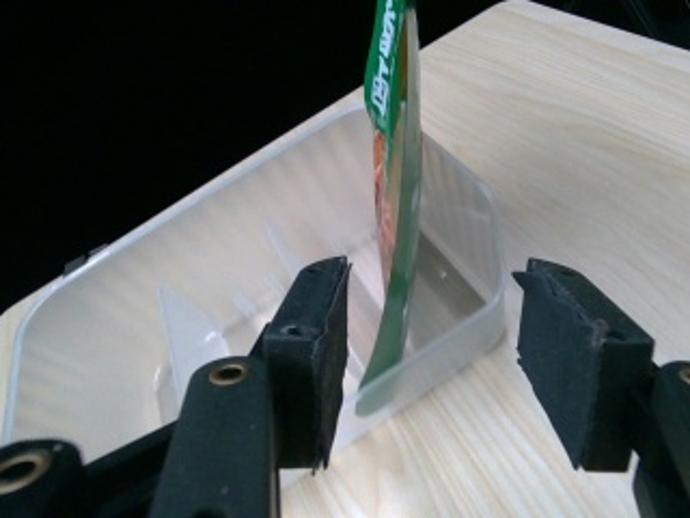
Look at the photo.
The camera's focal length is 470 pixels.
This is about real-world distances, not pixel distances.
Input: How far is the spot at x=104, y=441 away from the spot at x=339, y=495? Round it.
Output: 13 centimetres
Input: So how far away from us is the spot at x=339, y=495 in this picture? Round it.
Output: 24 centimetres
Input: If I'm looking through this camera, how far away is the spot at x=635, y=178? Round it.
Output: 28 centimetres
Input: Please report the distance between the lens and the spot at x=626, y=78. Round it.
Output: 34 centimetres
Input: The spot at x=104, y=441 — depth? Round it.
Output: 26 centimetres
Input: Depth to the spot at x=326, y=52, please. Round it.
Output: 86 centimetres
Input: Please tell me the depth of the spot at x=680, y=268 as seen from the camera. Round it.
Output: 23 centimetres
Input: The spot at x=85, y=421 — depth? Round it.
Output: 26 centimetres
